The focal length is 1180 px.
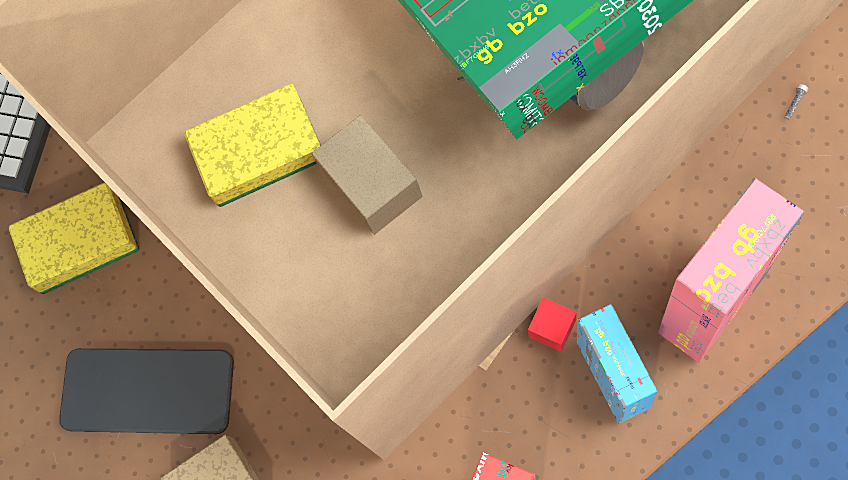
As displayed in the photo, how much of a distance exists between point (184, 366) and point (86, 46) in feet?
0.903

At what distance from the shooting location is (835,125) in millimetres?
991

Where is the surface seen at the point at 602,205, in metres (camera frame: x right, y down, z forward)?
(0.133, -0.026, 0.885)

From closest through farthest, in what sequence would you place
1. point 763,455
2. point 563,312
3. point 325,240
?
point 563,312 < point 325,240 < point 763,455

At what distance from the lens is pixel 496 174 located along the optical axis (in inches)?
39.75

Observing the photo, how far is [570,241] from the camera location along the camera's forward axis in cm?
89.1

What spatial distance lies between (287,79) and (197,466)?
13.76 inches

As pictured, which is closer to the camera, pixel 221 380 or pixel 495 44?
pixel 495 44

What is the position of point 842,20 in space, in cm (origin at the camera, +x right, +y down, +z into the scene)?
(36.0, -18.9, 101.7)

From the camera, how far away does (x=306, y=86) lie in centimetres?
105.4

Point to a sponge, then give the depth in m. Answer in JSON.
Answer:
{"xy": [73, 238], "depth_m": 1.010}

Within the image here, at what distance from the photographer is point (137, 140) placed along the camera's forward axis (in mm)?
1058

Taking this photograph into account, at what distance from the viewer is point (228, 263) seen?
1014mm

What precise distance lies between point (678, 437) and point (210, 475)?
0.371m

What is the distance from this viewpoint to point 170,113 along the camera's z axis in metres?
1.062

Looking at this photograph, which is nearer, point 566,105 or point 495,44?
point 495,44

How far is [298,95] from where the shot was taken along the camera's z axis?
1032 millimetres

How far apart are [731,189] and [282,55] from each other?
16.19 inches
